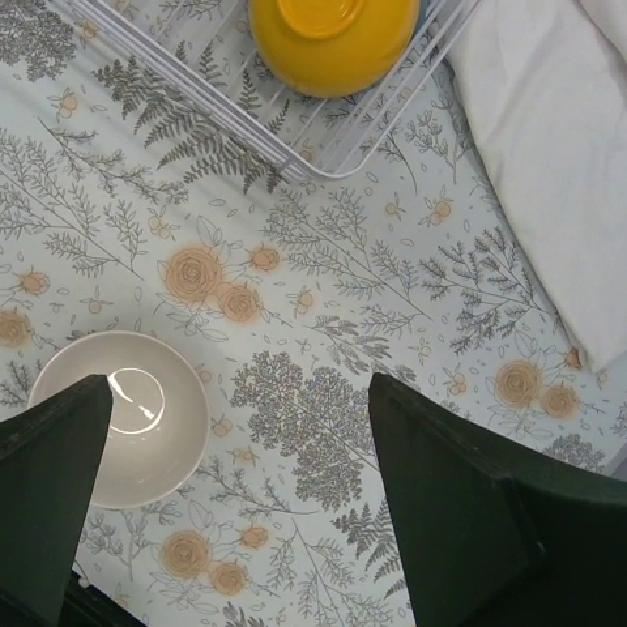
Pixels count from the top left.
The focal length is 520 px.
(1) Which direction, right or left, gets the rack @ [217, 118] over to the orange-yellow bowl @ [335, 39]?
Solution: right
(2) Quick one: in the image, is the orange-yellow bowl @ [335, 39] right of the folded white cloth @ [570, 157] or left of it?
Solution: left
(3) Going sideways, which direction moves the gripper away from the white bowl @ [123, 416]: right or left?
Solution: right
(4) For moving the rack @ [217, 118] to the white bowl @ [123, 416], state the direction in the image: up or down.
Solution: down
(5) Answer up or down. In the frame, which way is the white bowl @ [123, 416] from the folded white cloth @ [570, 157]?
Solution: down
